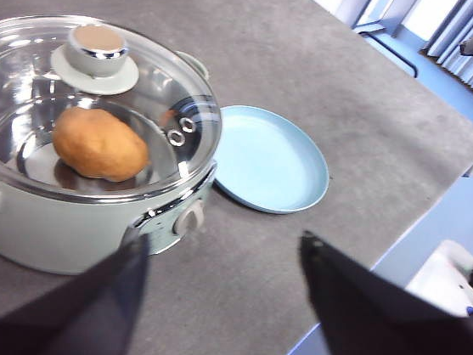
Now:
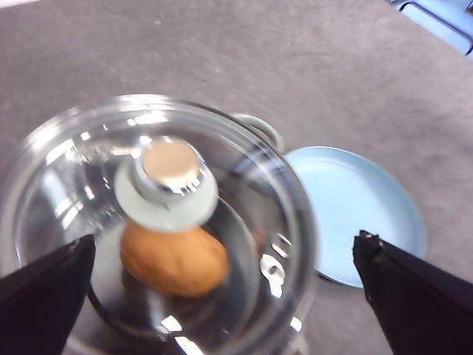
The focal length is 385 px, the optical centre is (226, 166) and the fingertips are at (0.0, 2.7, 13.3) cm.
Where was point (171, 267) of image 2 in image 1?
[94, 145]
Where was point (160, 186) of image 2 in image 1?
[86, 51]
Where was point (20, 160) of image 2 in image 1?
out of view
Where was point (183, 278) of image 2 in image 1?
[104, 157]
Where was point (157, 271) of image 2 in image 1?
[82, 147]
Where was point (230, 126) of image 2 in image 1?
[160, 53]
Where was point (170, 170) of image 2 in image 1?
[98, 46]
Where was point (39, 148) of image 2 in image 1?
out of view
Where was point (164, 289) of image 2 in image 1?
[88, 170]
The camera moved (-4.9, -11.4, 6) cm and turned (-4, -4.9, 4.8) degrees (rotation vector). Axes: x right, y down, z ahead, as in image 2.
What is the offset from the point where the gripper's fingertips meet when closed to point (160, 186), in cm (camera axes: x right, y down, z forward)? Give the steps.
In image 1: (86, 51)
Lens distortion: small
With the camera's turn undone = (86, 51) rotated by (4, 4.9, -4.8) degrees = (109, 36)
Shift in y = 36 - 186 = -150 px
Pixels from centre = 36 - 166 = -130 px
Depth = (focal length × move down - pixels from centre × move ahead) / shift = (385 × (-11.4) - (-130) × 6) / (-150) = (-4389 - (-780)) / (-150) = -3609 / (-150) = 24.1 cm
Right of the camera = (x - centre x) × depth / focal length = (160 - 226) × 24.1 / 385 = -4.1 cm
Down from the camera = (y - centre y) × depth / focal length = (186 - 166) × 24.1 / 385 = 1.3 cm
Offset = (right, down, depth) - fingertips = (-4.1, 1.3, 24.1) - (0.0, 2.7, 13.3) = (-4.1, -1.4, 10.8) cm
Between the fingers? no
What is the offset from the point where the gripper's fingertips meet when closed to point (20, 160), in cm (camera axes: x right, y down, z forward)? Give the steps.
In image 1: out of view, so can't triangulate
Depth ≈ 29.1 cm
Right of the camera ≈ -15.4 cm
Down from the camera ≈ -0.5 cm
Offset = (right, down, depth) - fingertips = (-15.4, -0.5, 29.1) - (0.0, 2.7, 13.3) = (-15.4, -3.2, 15.8) cm
Between the fingers? no
